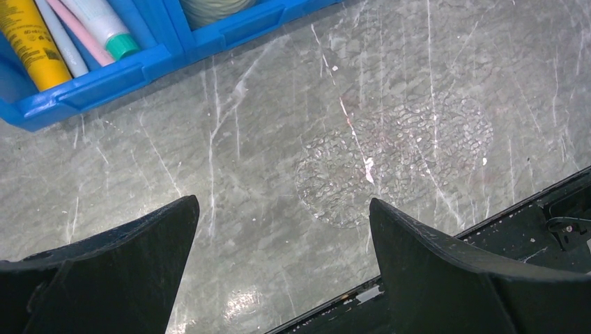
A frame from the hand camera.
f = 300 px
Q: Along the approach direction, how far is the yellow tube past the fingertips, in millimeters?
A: Approx. 182 mm.
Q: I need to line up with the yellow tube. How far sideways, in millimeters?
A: 237 mm to the left or so.
